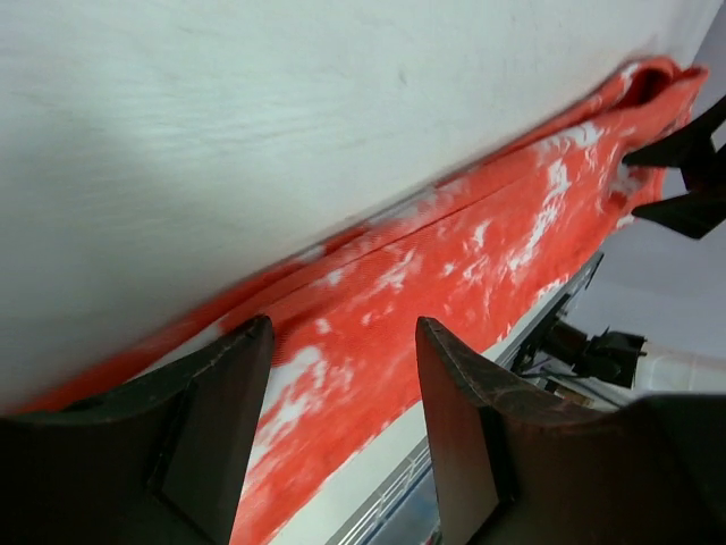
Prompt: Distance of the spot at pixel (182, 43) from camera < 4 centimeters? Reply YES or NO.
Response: NO.

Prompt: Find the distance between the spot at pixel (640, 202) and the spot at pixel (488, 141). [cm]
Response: 39.5 centimeters.

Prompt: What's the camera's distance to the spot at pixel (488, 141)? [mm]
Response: 227 millimeters.

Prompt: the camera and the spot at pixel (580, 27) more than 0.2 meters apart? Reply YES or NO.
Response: YES.

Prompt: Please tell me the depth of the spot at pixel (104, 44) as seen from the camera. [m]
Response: 0.080 meters.

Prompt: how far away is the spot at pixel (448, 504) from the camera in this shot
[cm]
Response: 9.8 centimeters.

